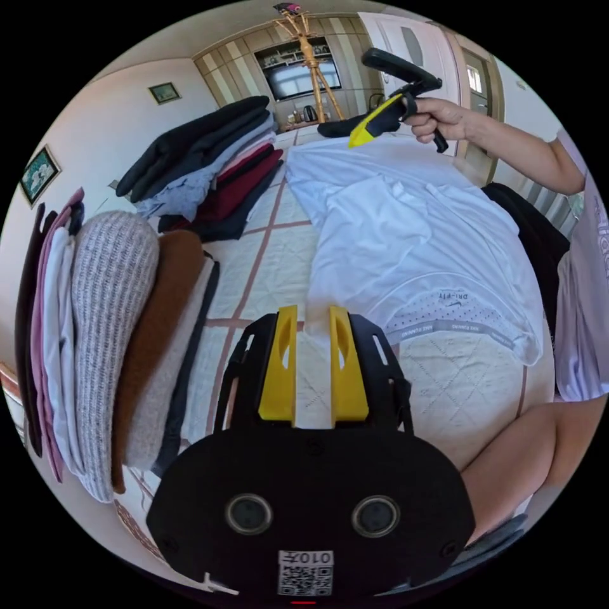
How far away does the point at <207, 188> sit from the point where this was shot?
Approximately 0.214 m.
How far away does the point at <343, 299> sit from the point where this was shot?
Approximately 0.193 m.
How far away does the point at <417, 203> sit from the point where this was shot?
Approximately 0.232 m.
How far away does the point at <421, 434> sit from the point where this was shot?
Approximately 0.124 m.
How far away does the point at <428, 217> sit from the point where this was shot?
Approximately 0.216 m.
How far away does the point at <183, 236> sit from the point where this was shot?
Approximately 0.208 m.
